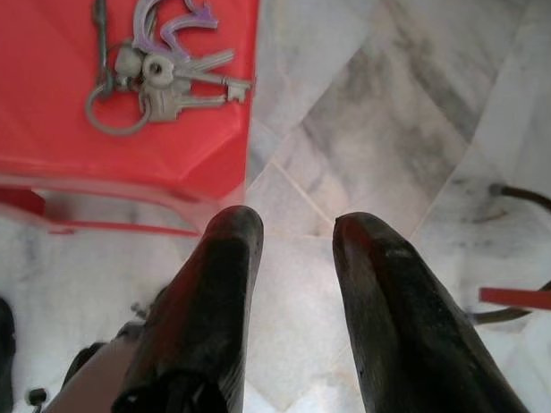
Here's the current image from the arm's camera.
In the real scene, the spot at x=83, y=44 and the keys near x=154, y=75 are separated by 5.1 cm, point to point.
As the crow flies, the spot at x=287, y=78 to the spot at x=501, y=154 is 51.8 cm.
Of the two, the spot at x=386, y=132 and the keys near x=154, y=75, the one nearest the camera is the keys near x=154, y=75.
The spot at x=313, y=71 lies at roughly 72.6 cm from the camera.
